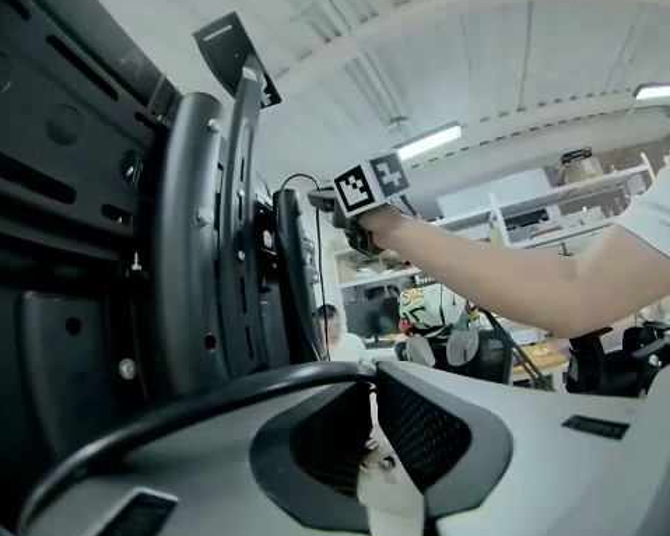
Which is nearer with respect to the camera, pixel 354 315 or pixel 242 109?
pixel 242 109

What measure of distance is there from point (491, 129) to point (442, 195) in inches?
43.49

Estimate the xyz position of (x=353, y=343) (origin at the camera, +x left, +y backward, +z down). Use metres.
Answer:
(-0.134, -1.649, 0.606)

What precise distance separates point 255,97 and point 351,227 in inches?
12.63

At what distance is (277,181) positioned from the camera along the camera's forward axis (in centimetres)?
263.5

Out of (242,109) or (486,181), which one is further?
(486,181)

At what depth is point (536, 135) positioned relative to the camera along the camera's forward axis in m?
1.668

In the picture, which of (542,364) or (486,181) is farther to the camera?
(486,181)

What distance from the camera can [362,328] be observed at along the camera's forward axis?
7.466ft

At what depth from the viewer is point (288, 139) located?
2006 mm

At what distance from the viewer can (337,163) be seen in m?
2.505

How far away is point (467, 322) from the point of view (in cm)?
64.6

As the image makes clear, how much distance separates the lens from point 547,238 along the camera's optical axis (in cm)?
140.8

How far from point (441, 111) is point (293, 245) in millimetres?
2335

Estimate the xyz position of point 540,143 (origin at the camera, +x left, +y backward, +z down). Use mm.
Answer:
(-2564, -1659, -1602)

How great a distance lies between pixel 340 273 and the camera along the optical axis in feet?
8.892

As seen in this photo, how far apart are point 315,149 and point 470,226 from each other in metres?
2.029
